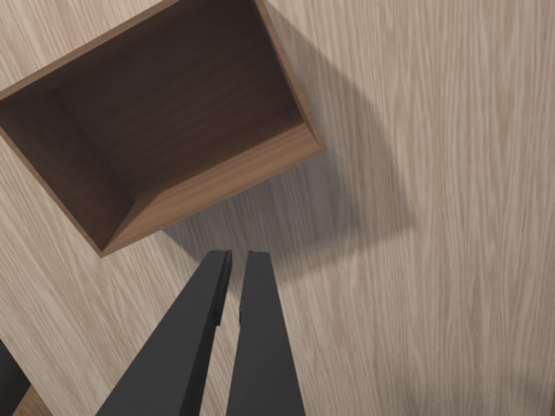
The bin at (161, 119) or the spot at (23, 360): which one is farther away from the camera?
spot at (23, 360)
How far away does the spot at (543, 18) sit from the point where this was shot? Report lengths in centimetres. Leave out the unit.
26.1
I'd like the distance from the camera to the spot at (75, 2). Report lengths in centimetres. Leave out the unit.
23.9
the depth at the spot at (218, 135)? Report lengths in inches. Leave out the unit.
10.9
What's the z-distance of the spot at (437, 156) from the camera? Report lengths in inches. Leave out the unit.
11.7
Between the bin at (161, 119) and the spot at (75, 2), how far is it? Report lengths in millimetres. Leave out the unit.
85
